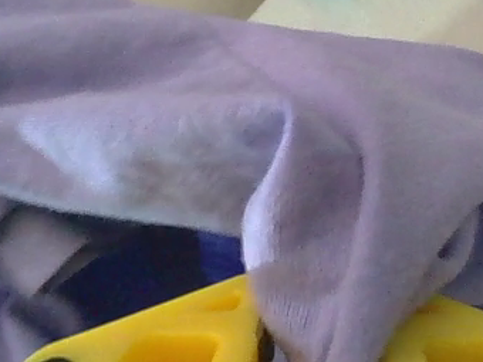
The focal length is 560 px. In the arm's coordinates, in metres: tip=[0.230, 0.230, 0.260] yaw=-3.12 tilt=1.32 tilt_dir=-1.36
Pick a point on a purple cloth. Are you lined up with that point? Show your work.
Purple cloth: pixel (381, 172)
Going straight down, the gripper lands: below the image
Gap right in the image ≈ 0.024 m
Gap up in the image ≈ 0.003 m
Image right, in the arm's axes = (cos(yaw), sin(yaw)) = (cos(-3.12), sin(-3.12)) = (-1.000, -0.022)
Image up, in the arm's axes = (-sin(yaw), cos(yaw)) = (0.022, -1.000)
Move = gap right * image right + gap up * image up = 0.024 * (-1.000, -0.022) + 0.003 * (0.022, -1.000) = (-0.024, -0.004) m
Goal = tip + move = (0.230, 0.230) + (-0.024, -0.004) = (0.206, 0.226) m
Distance to move = sqrt((-0.024)^2 + (-0.004)^2) = 0.024 m
Lined up (within 0.02 m)? 0.024 >= 0.02, so no
